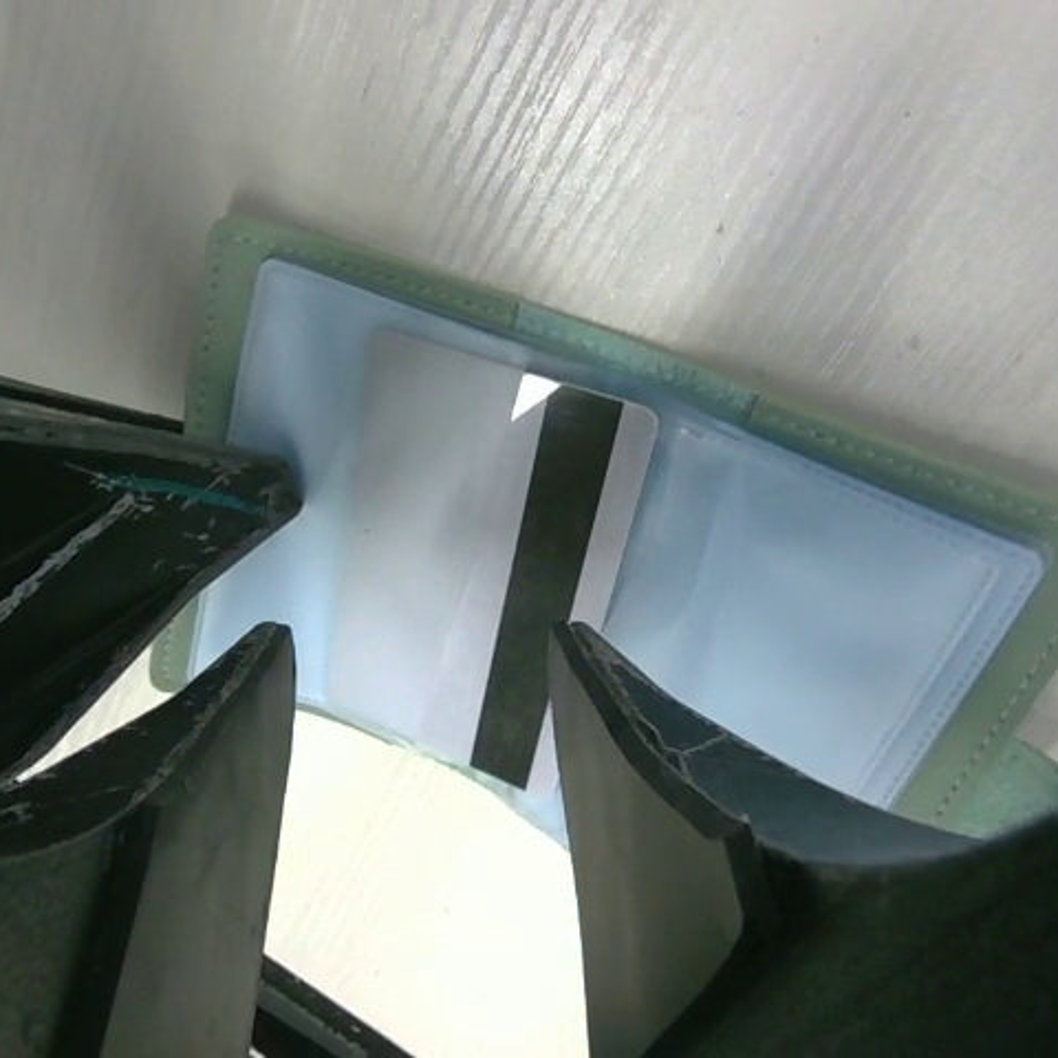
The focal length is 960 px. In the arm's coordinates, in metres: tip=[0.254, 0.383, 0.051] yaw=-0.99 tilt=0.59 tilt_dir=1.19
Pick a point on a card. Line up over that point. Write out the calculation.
Card: pixel (536, 552)
Going straight down, the gripper lands at: (498, 539)
Gap right in the image ≈ 0.007 m
Gap up in the image ≈ -0.001 m
Image right, in the arm's axes = (cos(yaw), sin(yaw)) = (cos(-0.99), sin(-0.99)) = (0.549, -0.836)
Image up, in the arm's axes = (-sin(yaw), cos(yaw)) = (0.836, 0.549)
Move = gap right × image right + gap up × image up = 0.007 × (0.549, -0.836) + (-0.001) × (0.836, 0.549) = (0.003, -0.006) m
New position = tip + move = (0.254, 0.383) + (0.003, -0.006) = (0.257, 0.377) m
Length of the move = √(0.003² + (-0.006)²) = 0.007 m
Lined up before the move (within 0.02 m)? 0.007 < 0.02, so yes
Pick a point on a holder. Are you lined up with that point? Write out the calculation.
Holder: pixel (823, 580)
Going straight down, the gripper lands at: (498, 539)
Gap right in the image ≈ 0.059 m
Gap up in the image ≈ 0.001 m
Image right, in the arm's axes = (cos(yaw), sin(yaw)) = (cos(-0.99), sin(-0.99)) = (0.549, -0.836)
Image up, in the arm's axes = (-sin(yaw), cos(yaw)) = (0.836, 0.549)
Move = gap right × image right + gap up × image up = 0.059 × (0.549, -0.836) + 0.001 × (0.836, 0.549) = (0.033, -0.049) m
New position = tip + move = (0.254, 0.383) + (0.033, -0.049) = (0.287, 0.334) m
Length of the move = √(0.033² + (-0.049)²) = 0.059 m
Lined up (within 0.02 m)? 0.059 ≥ 0.02, so no
